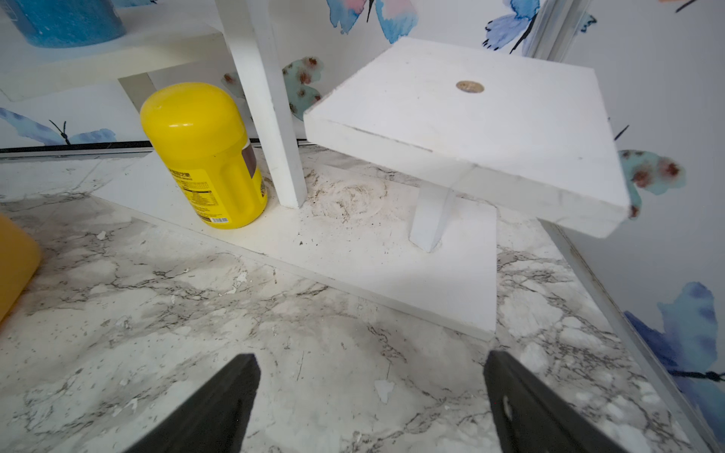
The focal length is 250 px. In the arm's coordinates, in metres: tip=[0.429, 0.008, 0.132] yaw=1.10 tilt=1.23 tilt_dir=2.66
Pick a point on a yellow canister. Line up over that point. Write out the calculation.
Yellow canister: at (192, 123)
Going straight down, the gripper lands at: (360, 425)
Offset right in the picture ≈ -0.134 m
Offset up in the picture ≈ 0.156 m
Picture right, in the arm's axes = (cos(yaw), sin(yaw)) = (cos(1.10), sin(1.10)) = (0.454, 0.891)
Picture up, in the arm's axes = (-sin(yaw), cos(yaw)) = (-0.891, 0.454)
Move = offset right · picture right + offset up · picture up = -0.134 · (0.454, 0.891) + 0.156 · (-0.891, 0.454) = (-0.200, -0.049) m
Target = tip + move = (0.429, 0.008) + (-0.200, -0.049) = (0.229, -0.041) m
Distance to move = √((-0.200)² + (-0.049)²) = 0.206 m
Lined up before the move (within 0.02 m)? 0.206 ≥ 0.02, so no
